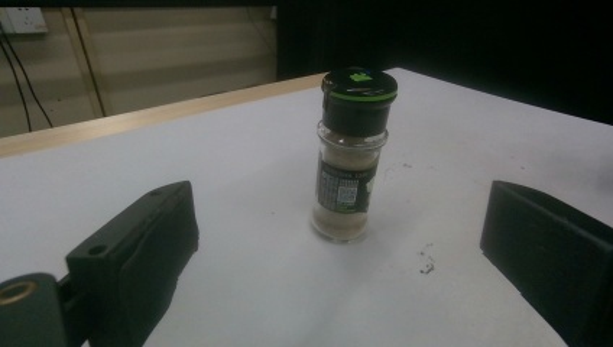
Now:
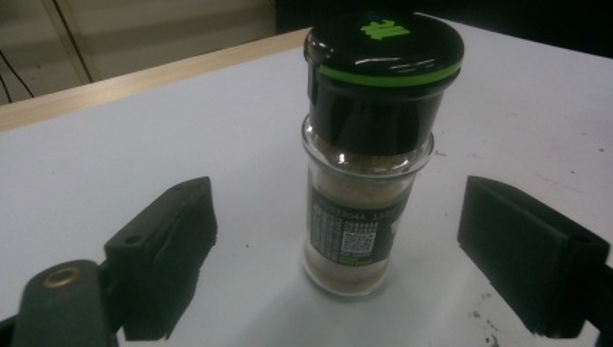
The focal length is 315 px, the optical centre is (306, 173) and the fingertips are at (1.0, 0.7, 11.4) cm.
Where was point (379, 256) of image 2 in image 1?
[360, 209]
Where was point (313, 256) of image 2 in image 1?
[318, 212]
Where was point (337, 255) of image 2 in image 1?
[334, 205]
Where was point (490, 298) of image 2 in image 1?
[432, 246]
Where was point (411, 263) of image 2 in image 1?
[382, 226]
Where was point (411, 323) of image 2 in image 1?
[380, 255]
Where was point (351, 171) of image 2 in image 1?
[344, 146]
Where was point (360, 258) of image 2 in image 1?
[348, 206]
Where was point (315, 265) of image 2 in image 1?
[320, 218]
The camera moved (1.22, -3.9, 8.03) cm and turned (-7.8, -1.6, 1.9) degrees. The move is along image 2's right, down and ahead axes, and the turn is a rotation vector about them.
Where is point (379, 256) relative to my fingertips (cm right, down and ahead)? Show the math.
In image 1: (360, 209)
Lens distortion: small
Corrected for the turn = (360, 209) rotated by (7.8, 1.6, -1.9) degrees = (369, 164)
Parallax in y = 164 - 256 = -92 px
Pixels from centre = 164 - 173 = -9 px
Depth = (focal length × move down - pixels from centre × move ahead) / parallax = (315 × (-3.9) - (-9) × 8.03) / (-92) = (-1228.5 - (-72.27)) / (-92) = -1156.23 / (-92) = 12.6 cm
Right of the camera = (x - centre x) × depth / focal length = (379 - 306) × 12.6 / 315 = 2.9 cm
Down from the camera = (y - centre y) × depth / focal length = (256 - 173) × 12.6 / 315 = 3.3 cm
Offset = (right, down, depth) - fingertips = (2.9, 3.3, 12.6) - (1.0, 0.7, 11.4) = (1.9, 2.6, 1.2) cm
Would closing now pinch that exact spot? no
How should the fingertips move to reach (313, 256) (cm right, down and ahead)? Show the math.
In image 1: (318, 212)
Lens distortion: small
Corrected for the turn = (318, 212) rotated by (7.8, 1.6, -1.9) degrees = (327, 168)
Parallax in y = 168 - 256 = -88 px
Pixels from centre = 168 - 173 = -5 px
Depth = (focal length × move down - pixels from centre × move ahead) / parallax = (315 × (-3.9) - (-5) × 8.03) / (-88) = (-1228.5 - (-40.15)) / (-88) = -1188.35 / (-88) = 13.5 cm
Right of the camera = (x - centre x) × depth / focal length = (313 - 306) × 13.5 / 315 = 0.3 cm
Down from the camera = (y - centre y) × depth / focal length = (256 - 173) × 13.5 / 315 = 3.6 cm
Offset = (right, down, depth) - fingertips = (0.3, 3.6, 13.5) - (1.0, 0.7, 11.4) = (-0.7, 2.9, 2.1) cm
Would closing now pinch that exact spot? no
